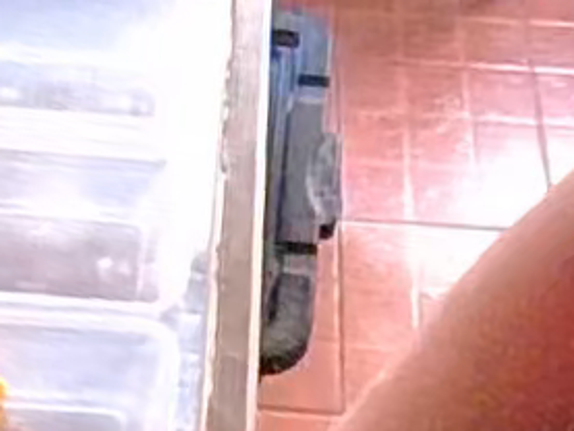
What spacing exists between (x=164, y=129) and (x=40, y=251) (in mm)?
117

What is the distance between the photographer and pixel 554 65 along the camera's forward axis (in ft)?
6.298

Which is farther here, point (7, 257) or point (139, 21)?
point (139, 21)

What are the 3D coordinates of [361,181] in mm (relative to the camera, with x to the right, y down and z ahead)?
(108, -51, 1800)

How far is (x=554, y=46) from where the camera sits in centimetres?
193.9

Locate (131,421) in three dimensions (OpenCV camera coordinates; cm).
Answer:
(-8.2, 10.9, 62.7)

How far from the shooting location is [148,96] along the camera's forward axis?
75.2cm

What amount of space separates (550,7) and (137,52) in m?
1.338

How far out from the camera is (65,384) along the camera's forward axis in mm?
632

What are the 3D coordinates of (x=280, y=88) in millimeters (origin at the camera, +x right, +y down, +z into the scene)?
(-7, -125, 1169)

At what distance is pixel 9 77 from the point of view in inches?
29.65

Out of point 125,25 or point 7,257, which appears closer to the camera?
point 7,257

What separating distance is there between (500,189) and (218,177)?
1142 mm

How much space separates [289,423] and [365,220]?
1.145 feet

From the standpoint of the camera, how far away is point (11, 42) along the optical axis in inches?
29.66

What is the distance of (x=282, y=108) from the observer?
1.166 m

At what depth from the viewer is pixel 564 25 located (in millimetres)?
1954

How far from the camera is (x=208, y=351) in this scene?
2.149 feet

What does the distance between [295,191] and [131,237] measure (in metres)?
0.443

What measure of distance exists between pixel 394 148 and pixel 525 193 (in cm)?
19.9

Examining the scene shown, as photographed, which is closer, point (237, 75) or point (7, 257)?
point (7, 257)
